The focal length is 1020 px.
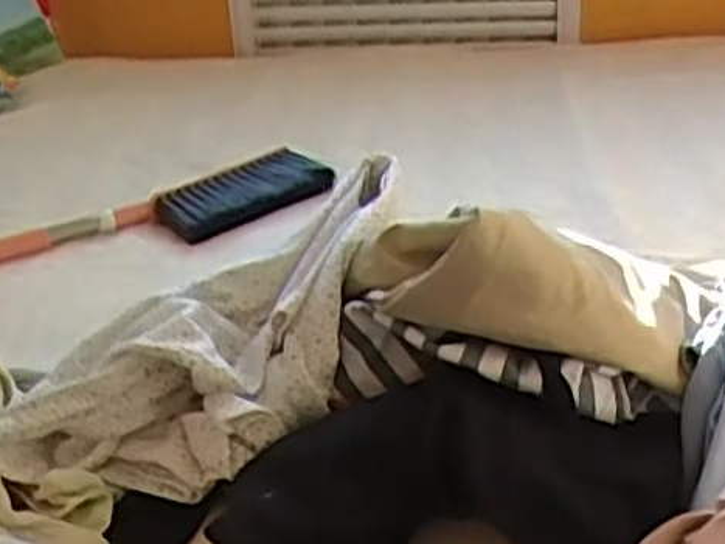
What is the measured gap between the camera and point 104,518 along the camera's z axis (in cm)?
64.8

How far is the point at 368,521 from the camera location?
0.614 meters

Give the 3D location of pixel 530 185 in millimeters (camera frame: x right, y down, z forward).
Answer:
(187, -96, 1132)

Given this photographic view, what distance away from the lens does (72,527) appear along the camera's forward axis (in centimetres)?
64.2

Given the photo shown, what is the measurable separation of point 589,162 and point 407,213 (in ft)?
0.729

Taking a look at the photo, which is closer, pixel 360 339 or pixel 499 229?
pixel 499 229

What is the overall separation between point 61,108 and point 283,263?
0.572 m

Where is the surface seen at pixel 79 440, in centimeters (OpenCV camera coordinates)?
(-18.6, 11.1, 68.2)

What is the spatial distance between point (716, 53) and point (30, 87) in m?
0.829

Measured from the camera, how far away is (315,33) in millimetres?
1337

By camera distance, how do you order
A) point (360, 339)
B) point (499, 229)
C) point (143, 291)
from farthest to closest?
point (143, 291) > point (360, 339) > point (499, 229)

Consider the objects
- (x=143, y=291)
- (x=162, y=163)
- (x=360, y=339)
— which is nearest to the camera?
(x=360, y=339)

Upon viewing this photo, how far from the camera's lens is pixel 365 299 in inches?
25.76

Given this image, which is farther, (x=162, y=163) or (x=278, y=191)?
(x=162, y=163)

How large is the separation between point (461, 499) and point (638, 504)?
0.109 m

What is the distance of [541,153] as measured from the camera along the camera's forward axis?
112.0cm

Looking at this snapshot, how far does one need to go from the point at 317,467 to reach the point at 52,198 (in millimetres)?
621

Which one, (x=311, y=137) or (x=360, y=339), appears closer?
(x=360, y=339)

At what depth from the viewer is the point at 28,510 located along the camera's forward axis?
2.147 ft

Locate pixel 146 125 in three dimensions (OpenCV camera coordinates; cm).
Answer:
(-24.7, -16.8, 118.1)

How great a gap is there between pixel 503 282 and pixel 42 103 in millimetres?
767

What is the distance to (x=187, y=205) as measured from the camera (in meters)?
1.018

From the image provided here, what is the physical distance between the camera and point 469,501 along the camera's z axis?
610 millimetres
